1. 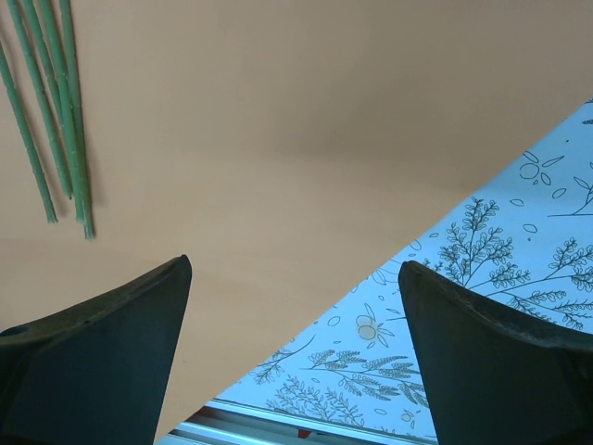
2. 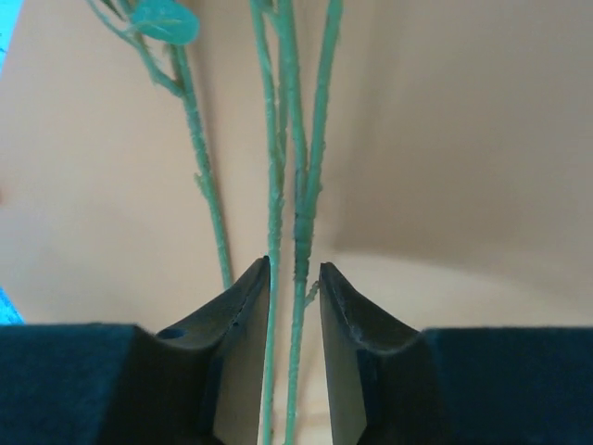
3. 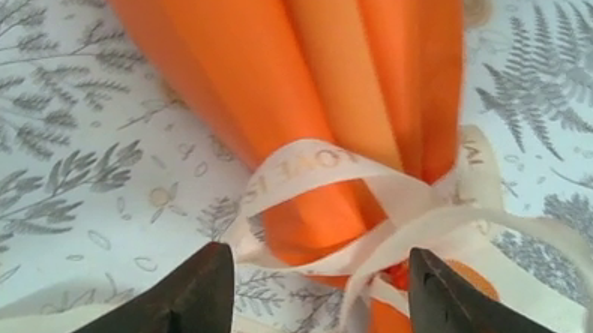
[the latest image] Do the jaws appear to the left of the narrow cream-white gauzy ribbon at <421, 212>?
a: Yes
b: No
a
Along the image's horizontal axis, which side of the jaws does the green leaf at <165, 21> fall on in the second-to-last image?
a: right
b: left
b
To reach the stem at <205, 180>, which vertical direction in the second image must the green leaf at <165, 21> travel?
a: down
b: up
a
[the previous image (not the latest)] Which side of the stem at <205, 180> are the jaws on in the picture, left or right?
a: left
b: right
b
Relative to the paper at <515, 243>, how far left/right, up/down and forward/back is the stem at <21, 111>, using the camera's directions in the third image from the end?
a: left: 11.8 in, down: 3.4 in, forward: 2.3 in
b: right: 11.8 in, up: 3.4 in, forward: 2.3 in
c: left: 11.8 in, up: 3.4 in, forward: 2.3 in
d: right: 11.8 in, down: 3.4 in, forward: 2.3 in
c
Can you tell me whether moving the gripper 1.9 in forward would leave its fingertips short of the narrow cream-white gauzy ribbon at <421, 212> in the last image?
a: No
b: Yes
b
